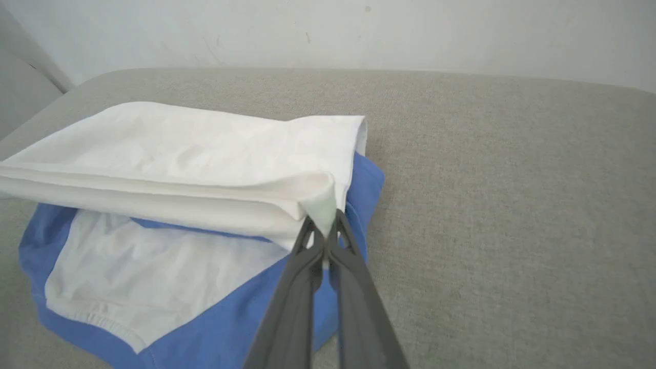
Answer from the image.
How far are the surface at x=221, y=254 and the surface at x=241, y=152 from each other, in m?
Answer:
Approximately 0.087 m
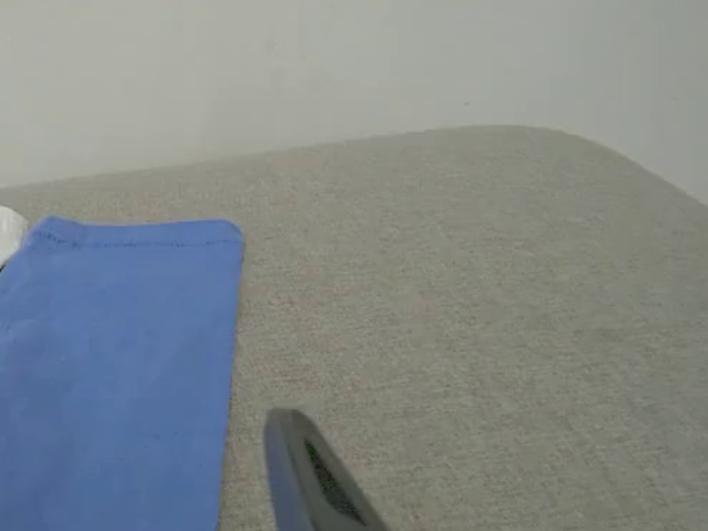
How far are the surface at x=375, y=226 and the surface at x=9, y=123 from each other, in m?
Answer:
Approximately 0.319 m
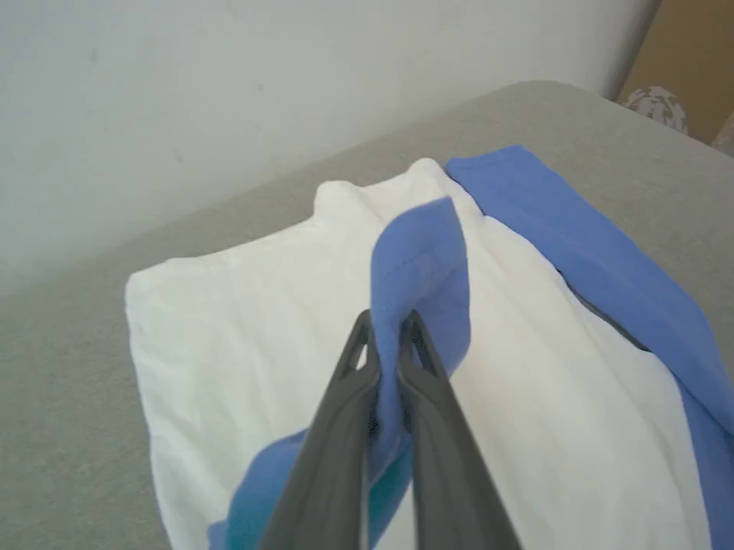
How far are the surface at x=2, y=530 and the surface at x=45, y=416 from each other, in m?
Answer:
Approximately 0.067 m
